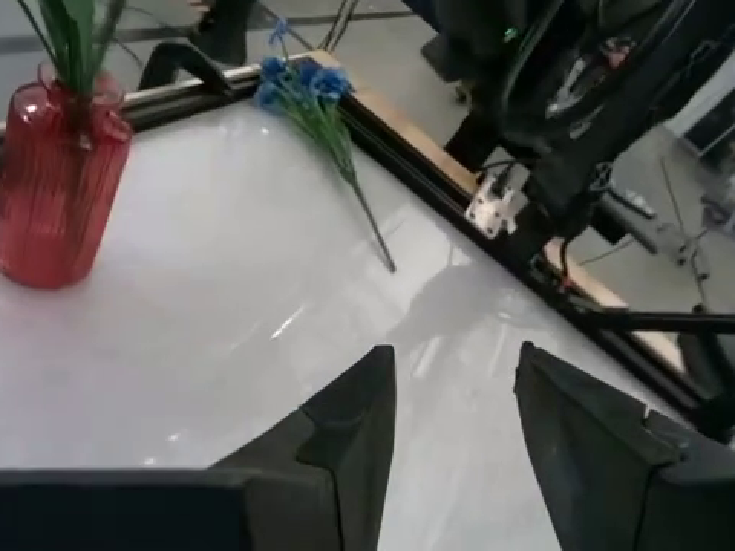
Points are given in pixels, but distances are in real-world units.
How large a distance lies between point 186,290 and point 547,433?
0.332 metres

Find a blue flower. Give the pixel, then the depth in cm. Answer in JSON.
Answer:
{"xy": [305, 75], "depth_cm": 58.5}

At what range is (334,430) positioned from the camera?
6.9cm

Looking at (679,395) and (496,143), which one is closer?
(679,395)

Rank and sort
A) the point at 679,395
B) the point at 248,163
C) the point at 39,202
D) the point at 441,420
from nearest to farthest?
the point at 39,202
the point at 441,420
the point at 248,163
the point at 679,395

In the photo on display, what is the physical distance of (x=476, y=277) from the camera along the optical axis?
1.938ft

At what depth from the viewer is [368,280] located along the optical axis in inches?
19.02

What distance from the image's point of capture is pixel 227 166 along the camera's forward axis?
0.485m

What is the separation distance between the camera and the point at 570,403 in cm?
7.5

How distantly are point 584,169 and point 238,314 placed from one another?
401 millimetres

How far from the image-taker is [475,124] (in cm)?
93.4

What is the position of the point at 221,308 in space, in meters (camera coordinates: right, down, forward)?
(-0.107, 0.024, 0.379)

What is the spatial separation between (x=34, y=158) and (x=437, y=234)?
0.429 metres

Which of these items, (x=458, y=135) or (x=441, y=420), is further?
(x=458, y=135)

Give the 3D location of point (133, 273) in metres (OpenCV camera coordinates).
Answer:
(-0.161, -0.002, 0.360)

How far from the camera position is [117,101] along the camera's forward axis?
0.875ft

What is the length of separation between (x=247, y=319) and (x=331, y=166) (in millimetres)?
258

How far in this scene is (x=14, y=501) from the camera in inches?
1.48
